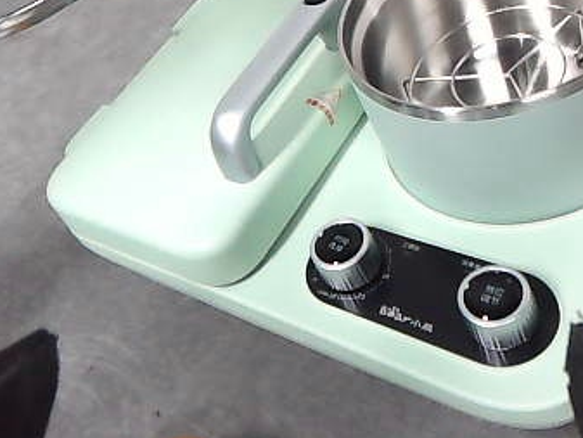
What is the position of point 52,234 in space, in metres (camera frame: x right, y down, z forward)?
(-0.183, 0.012, 0.607)

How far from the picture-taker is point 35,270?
0.588 metres

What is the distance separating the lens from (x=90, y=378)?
1.659 ft

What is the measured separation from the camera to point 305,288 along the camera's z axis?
1.363 feet

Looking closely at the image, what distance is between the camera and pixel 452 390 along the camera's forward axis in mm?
355

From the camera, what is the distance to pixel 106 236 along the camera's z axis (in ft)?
1.566

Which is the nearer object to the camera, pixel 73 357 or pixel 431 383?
pixel 431 383

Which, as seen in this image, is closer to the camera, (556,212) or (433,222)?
(556,212)

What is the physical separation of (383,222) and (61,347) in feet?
0.802

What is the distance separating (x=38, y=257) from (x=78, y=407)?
14.6 centimetres

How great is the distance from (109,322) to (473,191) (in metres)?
0.270

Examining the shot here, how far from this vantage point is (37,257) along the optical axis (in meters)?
0.597

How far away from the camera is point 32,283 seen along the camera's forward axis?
0.581 m

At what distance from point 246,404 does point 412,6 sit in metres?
0.240

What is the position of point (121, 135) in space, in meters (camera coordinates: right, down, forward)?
(-0.109, -0.054, 0.503)

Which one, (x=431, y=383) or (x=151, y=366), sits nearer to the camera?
(x=431, y=383)

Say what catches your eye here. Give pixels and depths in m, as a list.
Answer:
- steamer (506, 83): 0.407 m

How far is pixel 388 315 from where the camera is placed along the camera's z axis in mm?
386
